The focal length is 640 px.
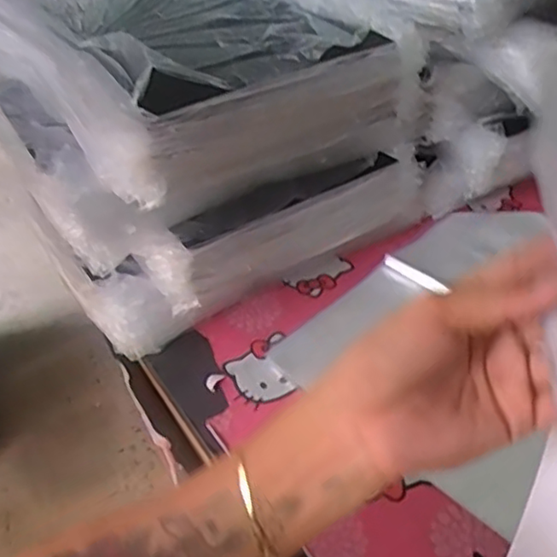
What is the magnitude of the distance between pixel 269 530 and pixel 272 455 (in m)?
0.034

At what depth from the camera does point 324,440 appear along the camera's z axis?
0.952ft

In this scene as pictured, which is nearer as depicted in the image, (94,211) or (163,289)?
(94,211)

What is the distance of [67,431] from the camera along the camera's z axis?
5.691ft

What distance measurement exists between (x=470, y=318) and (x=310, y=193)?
36.4 centimetres

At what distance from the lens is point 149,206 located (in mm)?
531

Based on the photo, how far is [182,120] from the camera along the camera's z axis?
0.487m

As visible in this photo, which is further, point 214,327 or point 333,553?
point 214,327

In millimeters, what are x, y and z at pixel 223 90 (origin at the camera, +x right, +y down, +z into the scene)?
(-44, -149, 504)

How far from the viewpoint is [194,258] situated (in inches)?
22.57

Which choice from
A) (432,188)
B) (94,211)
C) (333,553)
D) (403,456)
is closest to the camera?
(403,456)

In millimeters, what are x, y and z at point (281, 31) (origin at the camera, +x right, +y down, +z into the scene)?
(3, -239, 607)

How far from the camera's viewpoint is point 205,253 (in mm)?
576

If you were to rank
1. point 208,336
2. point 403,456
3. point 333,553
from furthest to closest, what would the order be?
point 208,336
point 333,553
point 403,456

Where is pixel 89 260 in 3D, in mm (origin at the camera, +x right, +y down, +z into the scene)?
(-167, -16, 576)

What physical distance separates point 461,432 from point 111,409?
1563mm

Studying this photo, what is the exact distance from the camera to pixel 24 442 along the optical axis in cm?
178.9

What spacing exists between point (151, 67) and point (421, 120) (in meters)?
0.351

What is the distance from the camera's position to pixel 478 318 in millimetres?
274

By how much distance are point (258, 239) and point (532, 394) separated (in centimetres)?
35.5

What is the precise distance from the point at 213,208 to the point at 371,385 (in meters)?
0.364

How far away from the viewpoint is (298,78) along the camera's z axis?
54.1 centimetres

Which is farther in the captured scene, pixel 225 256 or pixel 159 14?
pixel 159 14
